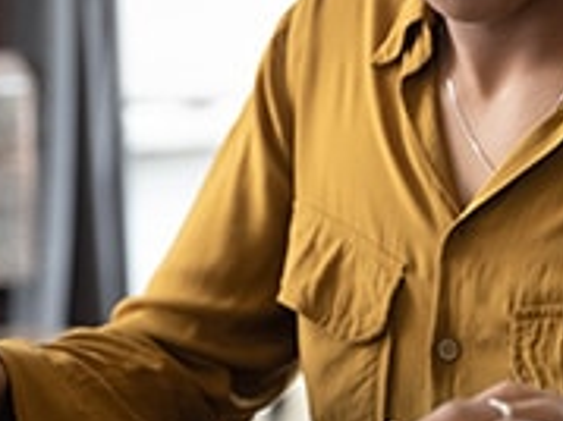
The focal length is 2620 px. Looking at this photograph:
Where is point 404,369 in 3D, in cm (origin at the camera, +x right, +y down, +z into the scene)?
(8, 10, 171)

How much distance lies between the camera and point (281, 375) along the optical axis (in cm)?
188

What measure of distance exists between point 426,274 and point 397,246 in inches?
1.3

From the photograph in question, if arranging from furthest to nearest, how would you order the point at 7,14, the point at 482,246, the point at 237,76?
the point at 237,76, the point at 7,14, the point at 482,246

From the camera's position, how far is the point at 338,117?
5.91 feet

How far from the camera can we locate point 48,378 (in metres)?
1.66

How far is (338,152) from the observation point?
70.3 inches

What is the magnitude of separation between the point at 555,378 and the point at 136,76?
2.69m

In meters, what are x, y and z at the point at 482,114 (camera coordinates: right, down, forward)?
(0.13, -0.06, 1.72)

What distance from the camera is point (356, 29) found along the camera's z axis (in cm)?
182

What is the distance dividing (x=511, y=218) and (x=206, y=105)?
270 cm

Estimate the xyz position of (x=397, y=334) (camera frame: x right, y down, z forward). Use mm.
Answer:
(76, 81, 1705)

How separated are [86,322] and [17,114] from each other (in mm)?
518

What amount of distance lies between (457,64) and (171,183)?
2.56 metres

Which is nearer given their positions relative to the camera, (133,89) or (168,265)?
(168,265)

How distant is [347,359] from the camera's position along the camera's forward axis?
1740 millimetres

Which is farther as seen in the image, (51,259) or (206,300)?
(51,259)

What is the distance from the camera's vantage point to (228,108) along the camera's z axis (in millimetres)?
4333

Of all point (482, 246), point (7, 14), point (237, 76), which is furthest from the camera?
point (237, 76)

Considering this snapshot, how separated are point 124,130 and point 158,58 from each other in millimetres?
449

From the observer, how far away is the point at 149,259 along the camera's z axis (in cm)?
428

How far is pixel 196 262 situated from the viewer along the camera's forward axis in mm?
1837
